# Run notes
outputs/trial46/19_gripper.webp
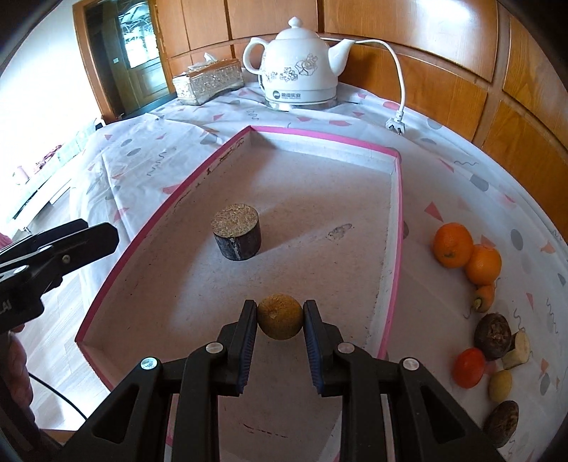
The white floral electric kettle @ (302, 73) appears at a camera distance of 0.286 m.
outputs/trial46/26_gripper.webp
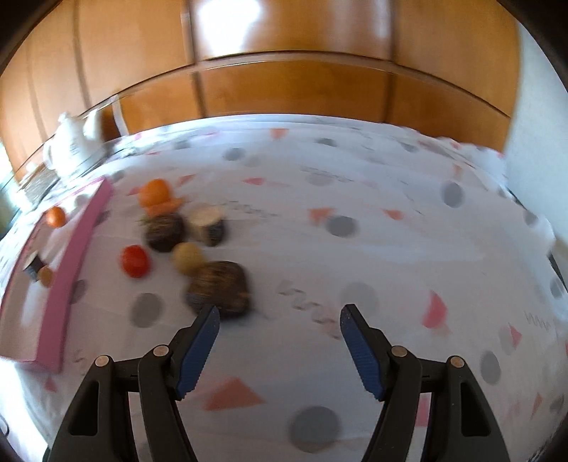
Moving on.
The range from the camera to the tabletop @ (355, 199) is 0.230 m.
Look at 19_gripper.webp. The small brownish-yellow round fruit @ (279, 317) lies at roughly 0.107 m from the camera.
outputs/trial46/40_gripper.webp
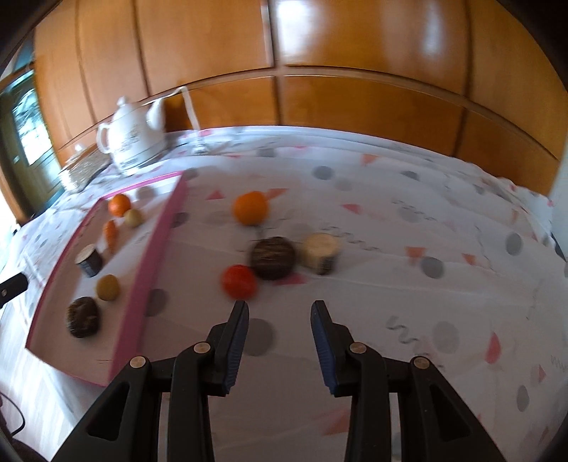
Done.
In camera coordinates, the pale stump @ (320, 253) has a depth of 0.184 m.
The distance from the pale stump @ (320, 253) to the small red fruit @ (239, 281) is 0.072 m.
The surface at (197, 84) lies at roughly 0.387 m from the camera.
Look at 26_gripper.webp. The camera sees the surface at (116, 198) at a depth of 0.258 m.
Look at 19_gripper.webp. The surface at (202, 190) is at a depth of 0.208 m.
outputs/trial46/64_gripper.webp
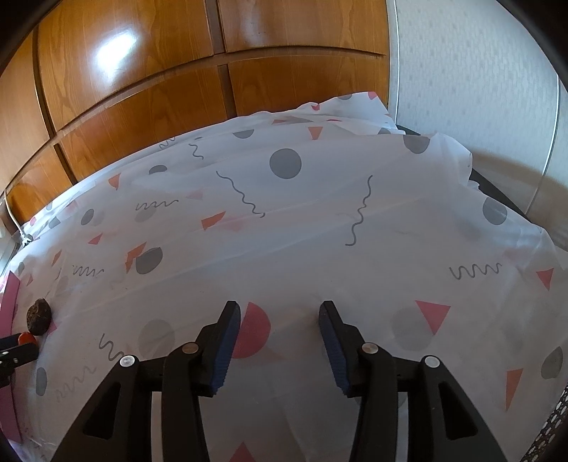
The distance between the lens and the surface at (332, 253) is 0.154 m.
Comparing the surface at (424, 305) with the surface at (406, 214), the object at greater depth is the surface at (406, 214).
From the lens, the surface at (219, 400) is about 0.093 m away.
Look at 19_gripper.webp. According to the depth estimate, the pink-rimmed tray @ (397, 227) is 0.147 m from the camera.
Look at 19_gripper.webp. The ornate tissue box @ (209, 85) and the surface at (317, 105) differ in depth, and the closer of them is the surface at (317, 105).
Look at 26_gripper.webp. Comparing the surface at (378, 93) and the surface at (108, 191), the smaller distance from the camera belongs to the surface at (108, 191).
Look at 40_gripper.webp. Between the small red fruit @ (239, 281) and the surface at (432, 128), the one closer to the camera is the small red fruit @ (239, 281).
